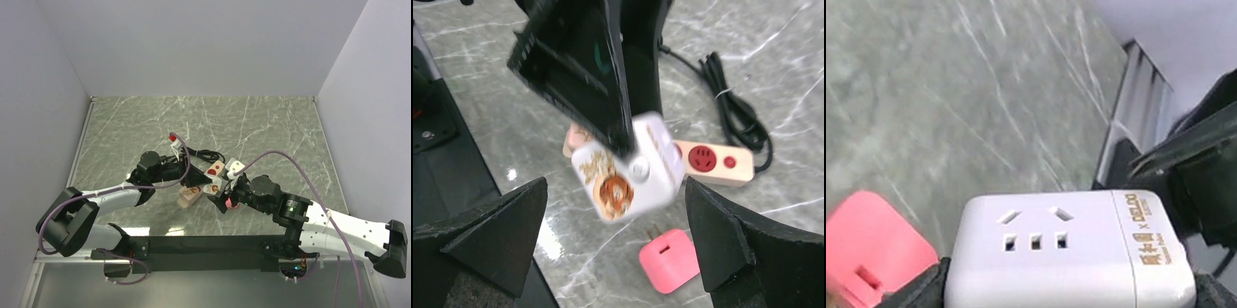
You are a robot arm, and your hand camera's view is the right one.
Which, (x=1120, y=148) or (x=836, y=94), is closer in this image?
(x=836, y=94)

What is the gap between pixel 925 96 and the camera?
40.6cm

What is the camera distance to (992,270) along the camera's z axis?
13.1 cm

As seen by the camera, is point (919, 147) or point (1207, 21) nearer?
point (919, 147)

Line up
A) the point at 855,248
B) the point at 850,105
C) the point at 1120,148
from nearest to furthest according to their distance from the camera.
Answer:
the point at 855,248 → the point at 850,105 → the point at 1120,148

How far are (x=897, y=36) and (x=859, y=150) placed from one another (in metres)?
0.101

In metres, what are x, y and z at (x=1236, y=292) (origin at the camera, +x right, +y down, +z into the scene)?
(0.243, 0.164, 0.663)

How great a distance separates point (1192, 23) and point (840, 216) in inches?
20.69

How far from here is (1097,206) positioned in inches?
6.19

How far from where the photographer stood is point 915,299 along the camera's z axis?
0.392ft

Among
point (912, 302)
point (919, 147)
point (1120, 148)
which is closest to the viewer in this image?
point (912, 302)

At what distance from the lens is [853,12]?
391 mm

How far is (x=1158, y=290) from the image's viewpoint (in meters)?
0.125

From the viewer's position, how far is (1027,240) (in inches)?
5.61

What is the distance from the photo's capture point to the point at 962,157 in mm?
408

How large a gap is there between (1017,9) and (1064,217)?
42.2 centimetres

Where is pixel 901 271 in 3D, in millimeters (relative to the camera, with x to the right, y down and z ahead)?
(-67, 61, 309)

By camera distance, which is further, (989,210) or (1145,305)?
(989,210)

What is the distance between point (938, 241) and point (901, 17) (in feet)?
0.532

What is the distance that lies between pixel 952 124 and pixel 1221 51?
16.70 inches

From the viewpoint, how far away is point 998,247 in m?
0.141

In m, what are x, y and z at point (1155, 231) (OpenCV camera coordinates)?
(0.031, 0.019, 0.143)

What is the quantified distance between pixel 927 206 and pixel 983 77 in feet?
0.457
